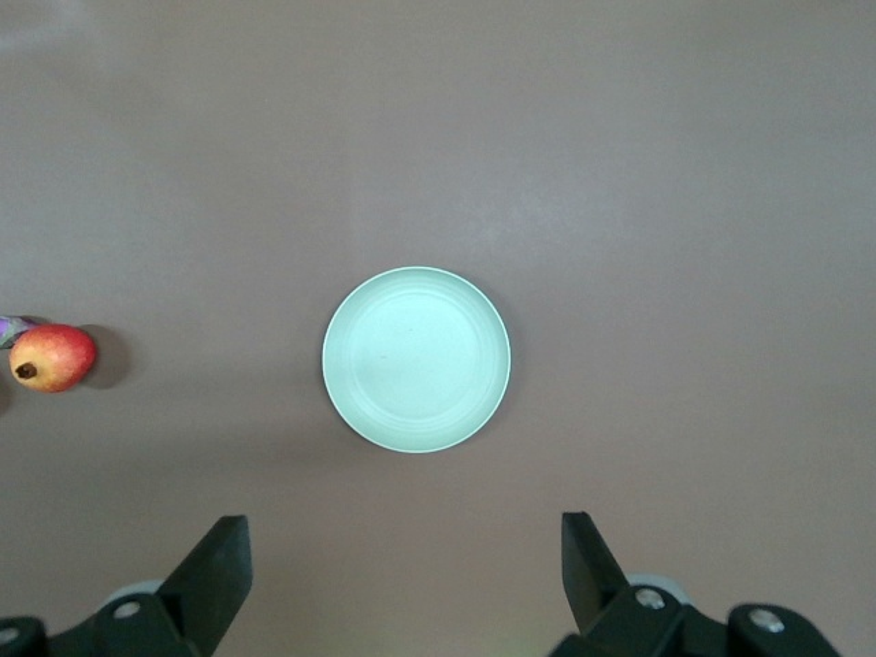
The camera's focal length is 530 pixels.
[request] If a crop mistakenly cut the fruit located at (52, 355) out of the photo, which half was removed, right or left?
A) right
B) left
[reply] B) left
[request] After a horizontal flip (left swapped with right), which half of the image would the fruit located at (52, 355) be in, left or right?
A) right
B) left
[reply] A) right
